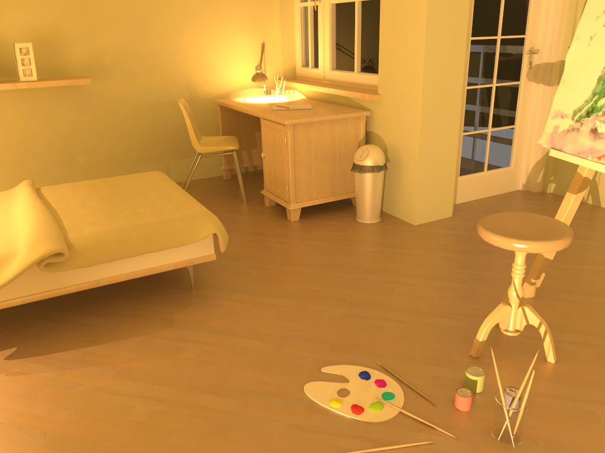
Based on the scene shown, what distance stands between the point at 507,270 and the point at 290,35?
3.03 metres

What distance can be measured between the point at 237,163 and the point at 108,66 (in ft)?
4.35

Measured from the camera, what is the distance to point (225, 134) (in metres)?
4.68

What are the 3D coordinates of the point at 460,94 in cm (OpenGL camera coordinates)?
(104, 87, -344)

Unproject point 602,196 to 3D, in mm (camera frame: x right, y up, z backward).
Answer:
(2200, 223, -3844)

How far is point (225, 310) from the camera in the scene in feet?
8.43

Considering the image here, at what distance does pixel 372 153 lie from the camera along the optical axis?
349 cm

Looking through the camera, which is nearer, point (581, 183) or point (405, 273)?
point (581, 183)

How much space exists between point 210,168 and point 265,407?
3290mm

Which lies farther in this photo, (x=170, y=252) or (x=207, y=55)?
(x=207, y=55)

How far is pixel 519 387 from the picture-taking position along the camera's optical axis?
6.47 ft

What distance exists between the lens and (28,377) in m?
2.11

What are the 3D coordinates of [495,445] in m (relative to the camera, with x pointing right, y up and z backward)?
(0.63, -0.71, -1.71)

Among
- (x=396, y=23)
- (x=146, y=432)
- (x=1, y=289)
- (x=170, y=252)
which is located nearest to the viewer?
(x=146, y=432)

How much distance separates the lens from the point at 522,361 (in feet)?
6.98

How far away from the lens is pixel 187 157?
15.6ft

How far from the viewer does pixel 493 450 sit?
169 centimetres

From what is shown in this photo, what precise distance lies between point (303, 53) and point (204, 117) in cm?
107

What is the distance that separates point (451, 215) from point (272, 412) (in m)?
2.32

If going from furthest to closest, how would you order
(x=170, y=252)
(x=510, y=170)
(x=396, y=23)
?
1. (x=510, y=170)
2. (x=396, y=23)
3. (x=170, y=252)

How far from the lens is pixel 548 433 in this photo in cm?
175

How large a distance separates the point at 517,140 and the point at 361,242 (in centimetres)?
172

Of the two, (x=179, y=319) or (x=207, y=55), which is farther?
(x=207, y=55)
